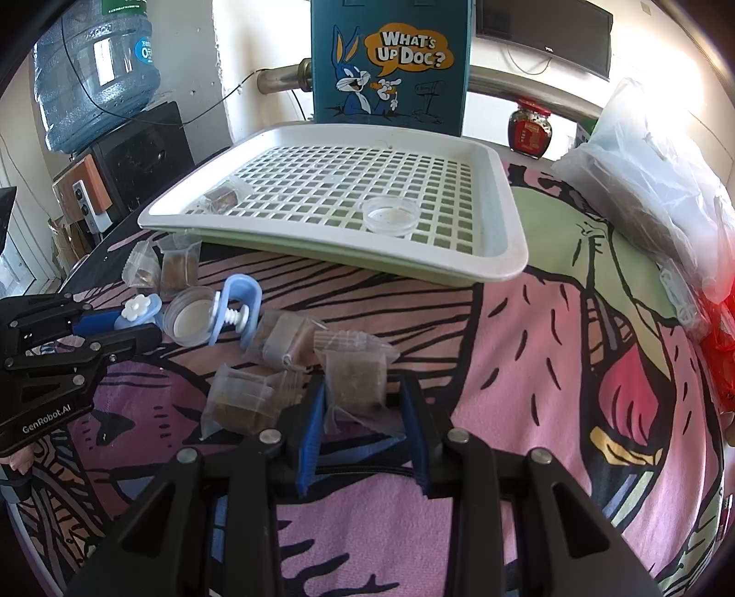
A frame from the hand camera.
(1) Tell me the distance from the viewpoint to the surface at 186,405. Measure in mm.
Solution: 121 millimeters
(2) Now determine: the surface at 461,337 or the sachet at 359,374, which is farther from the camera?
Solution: The surface at 461,337
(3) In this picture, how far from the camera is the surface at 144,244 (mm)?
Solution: 147 millimeters
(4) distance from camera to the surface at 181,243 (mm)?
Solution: 164 millimeters
